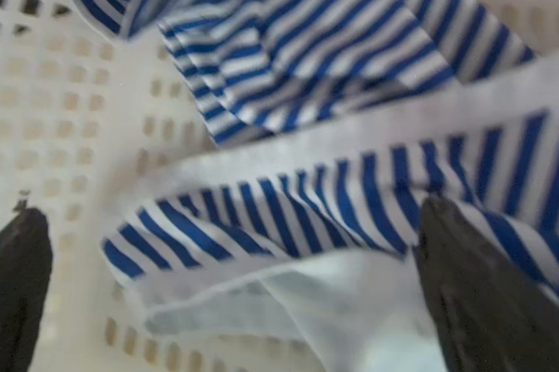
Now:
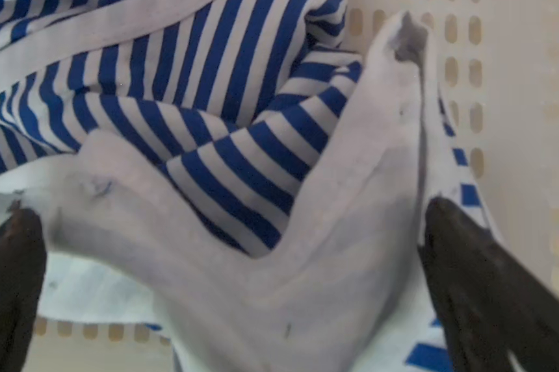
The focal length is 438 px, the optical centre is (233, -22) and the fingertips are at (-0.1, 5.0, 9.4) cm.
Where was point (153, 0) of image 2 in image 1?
[472, 97]
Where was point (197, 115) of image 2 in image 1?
out of view
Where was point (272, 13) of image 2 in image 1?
out of view
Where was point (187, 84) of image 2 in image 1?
[523, 196]
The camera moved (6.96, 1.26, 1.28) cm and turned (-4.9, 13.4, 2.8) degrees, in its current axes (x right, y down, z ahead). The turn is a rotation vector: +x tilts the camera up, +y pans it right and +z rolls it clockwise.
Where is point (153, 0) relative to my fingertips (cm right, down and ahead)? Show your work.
Match in image 1: (472, 97)
Lens distortion: small
Without the rotation = (472, 97) rotated by (4.9, -13.4, -2.8) degrees = (353, 41)
Disparity in x = 353 - 153 = 200 px
Pixels from centre = 353 - 233 = 120 px
Depth = (focal length × move right - pixels from centre × move ahead) / disparity = (438 × 6.96 - 120 × 1.28) / 200 = (3048.48 - 153.6) / 200 = 2894.88 / 200 = 14.5 cm
Right of the camera = (x - centre x) × depth / focal length = (153 - 233) × 14.5 / 438 = -2.6 cm
Down from the camera = (y - centre y) × depth / focal length = (0 - (-22)) × 14.5 / 438 = 0.7 cm
Offset = (right, down, depth) - fingertips = (-2.6, 0.7, 14.5) - (-0.1, 5.0, 9.4) = (-2.5, -4.3, 5.1) cm
Between the fingers? no
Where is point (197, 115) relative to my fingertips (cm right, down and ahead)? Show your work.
Match in image 1: out of view, so can't triangulate
Depth ≈ 12.7 cm
Right of the camera ≈ -1.0 cm
Down from the camera ≈ 3.7 cm
Offset = (right, down, depth) - fingertips = (-1.0, 3.7, 12.7) - (-0.1, 5.0, 9.4) = (-0.9, -1.3, 3.3) cm
Between the fingers? no
